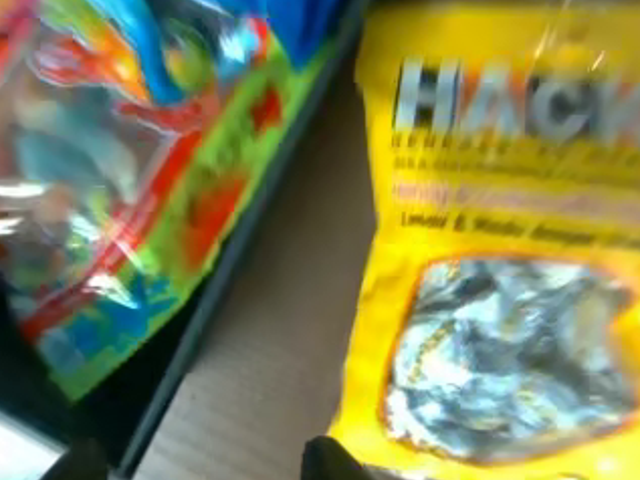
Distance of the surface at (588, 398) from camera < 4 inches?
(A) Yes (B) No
B
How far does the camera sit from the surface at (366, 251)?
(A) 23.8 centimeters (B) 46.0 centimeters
A
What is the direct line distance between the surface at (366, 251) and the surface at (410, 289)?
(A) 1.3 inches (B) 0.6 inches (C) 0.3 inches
A
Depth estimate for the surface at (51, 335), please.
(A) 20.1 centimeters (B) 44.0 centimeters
A
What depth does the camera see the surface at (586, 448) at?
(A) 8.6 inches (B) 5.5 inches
A
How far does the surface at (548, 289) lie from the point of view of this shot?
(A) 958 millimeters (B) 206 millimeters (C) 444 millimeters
B
